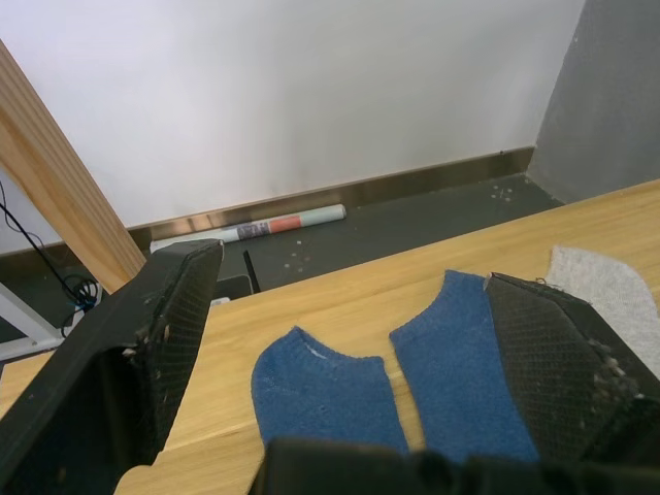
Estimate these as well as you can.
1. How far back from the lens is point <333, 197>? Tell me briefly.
41.8 in.
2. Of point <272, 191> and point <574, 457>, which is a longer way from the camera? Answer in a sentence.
Point <272, 191> is further.
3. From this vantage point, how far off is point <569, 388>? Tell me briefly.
Close to 2.8 in.
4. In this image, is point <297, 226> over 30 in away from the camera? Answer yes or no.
yes
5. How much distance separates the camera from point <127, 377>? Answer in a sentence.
I'd say 2.4 in.
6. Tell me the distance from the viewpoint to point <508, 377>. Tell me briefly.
About 3.6 in.
